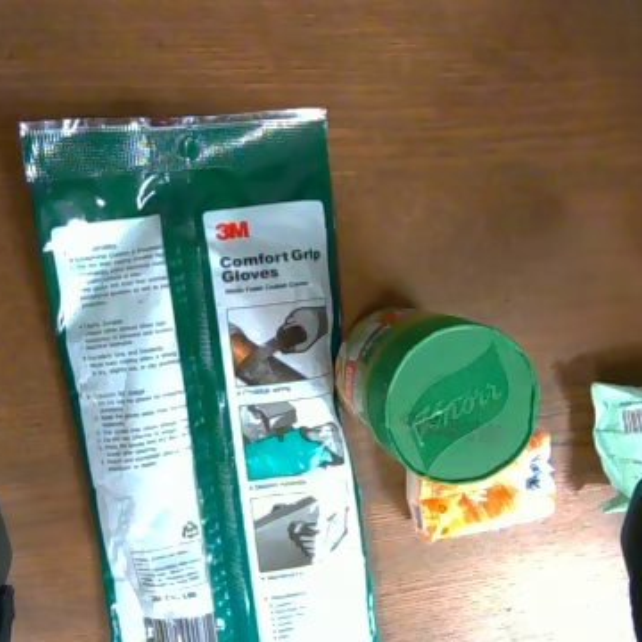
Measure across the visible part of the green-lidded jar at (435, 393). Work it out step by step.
True span ≈ 6.4 cm
Opposite edges: (419, 475), (451, 316)
Span in pixels = √((451 − 419)² + (475 − 316)²) = 162 px
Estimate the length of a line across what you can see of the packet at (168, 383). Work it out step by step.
True span ≈ 12.4 cm
Opposite edges: (71, 393), (331, 368)
Span in pixels = √((331 − 71)² + (393 − 368)²) = 261 px
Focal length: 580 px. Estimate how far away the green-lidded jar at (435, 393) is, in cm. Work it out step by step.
Depth = focal length × true span ÷ span in pixels = 580 × 6.4 ÷ 162 = 22.9 cm
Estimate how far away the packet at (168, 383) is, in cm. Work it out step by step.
Depth = focal length × true span ÷ span in pixels = 580 × 12.4 ÷ 261 = 27.6 cm
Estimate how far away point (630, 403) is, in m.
0.31
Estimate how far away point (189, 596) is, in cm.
28.6
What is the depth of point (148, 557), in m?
0.28
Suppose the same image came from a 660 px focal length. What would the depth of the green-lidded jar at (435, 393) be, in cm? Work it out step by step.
Depth = focal length × true span ÷ span in pixels = 660 × 6.4 ÷ 162 = 26.1 cm
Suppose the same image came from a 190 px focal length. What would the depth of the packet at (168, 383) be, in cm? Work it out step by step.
Depth = focal length × true span ÷ span in pixels = 190 × 12.4 ÷ 261 = 9.0 cm
